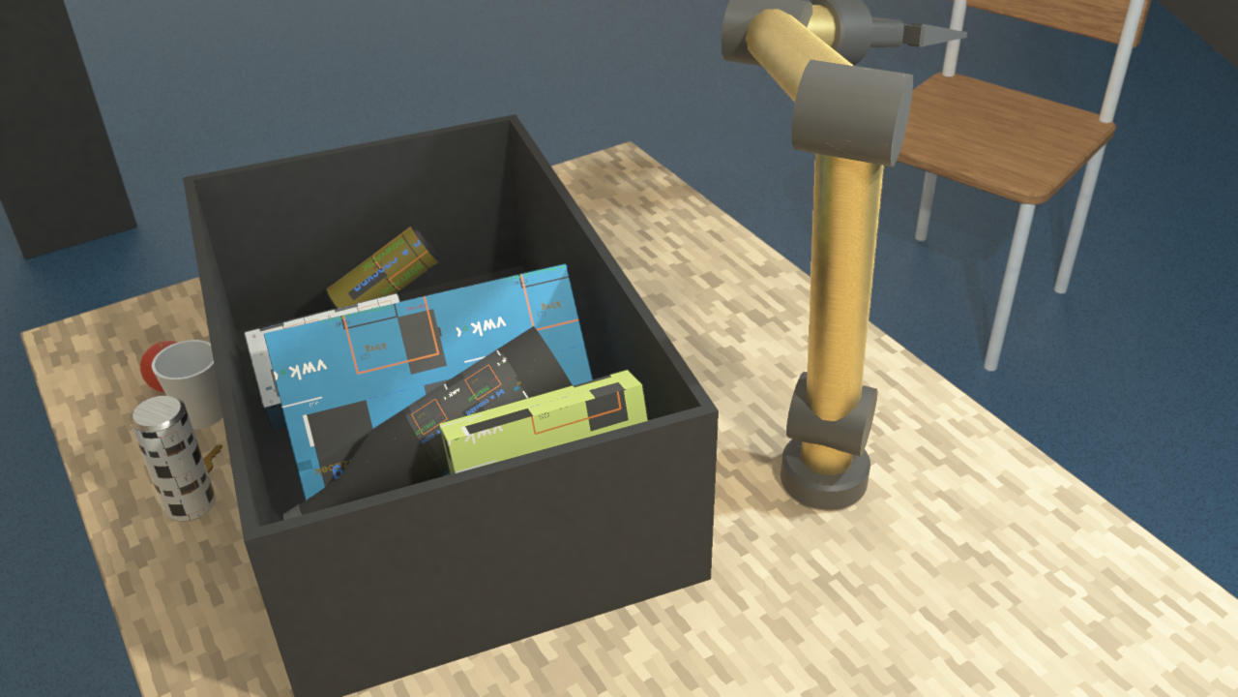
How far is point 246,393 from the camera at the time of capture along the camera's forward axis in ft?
4.227

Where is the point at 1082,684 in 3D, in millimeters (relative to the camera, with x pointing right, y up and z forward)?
(413, -299, 1025)

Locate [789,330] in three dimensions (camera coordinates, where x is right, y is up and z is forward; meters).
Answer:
(0.213, 0.022, 1.437)

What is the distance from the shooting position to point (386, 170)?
1.401 m

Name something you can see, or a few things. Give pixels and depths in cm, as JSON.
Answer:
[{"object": "cup", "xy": [192, 386], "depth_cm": 126.8}]

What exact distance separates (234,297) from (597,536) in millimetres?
648

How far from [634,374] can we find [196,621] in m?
0.485

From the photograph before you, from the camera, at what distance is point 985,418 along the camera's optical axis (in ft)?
4.273

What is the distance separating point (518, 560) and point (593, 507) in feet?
0.266

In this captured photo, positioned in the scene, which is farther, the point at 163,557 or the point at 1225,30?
the point at 1225,30

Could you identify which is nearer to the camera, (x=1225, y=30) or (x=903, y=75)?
(x=903, y=75)

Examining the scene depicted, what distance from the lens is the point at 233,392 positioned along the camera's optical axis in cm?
104.4

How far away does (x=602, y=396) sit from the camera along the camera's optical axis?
1.052 m

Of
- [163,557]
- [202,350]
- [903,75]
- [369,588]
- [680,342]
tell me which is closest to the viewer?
[903,75]

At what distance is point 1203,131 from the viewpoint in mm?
3441

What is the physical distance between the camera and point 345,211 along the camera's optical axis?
1.414 metres

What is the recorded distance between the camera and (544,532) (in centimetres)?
100.1

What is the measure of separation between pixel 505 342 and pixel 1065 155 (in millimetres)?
1664
